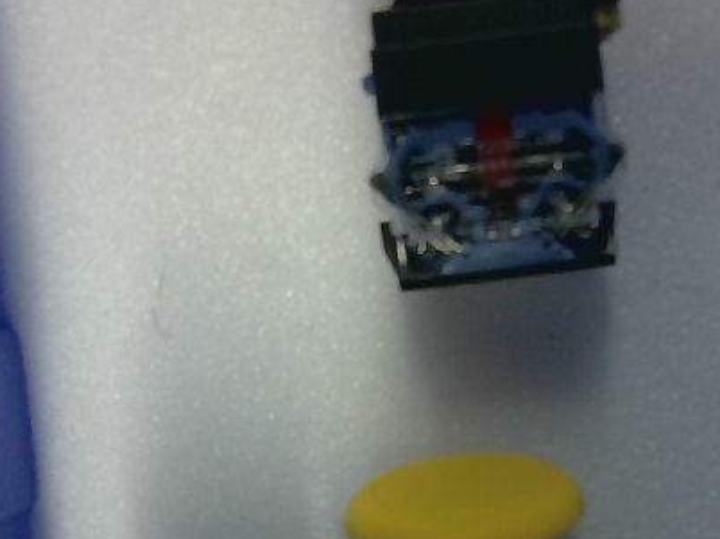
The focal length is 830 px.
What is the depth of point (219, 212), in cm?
14.8
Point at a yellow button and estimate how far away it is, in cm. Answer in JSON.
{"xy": [468, 509], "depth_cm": 13.6}
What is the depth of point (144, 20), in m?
0.143
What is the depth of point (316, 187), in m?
0.148
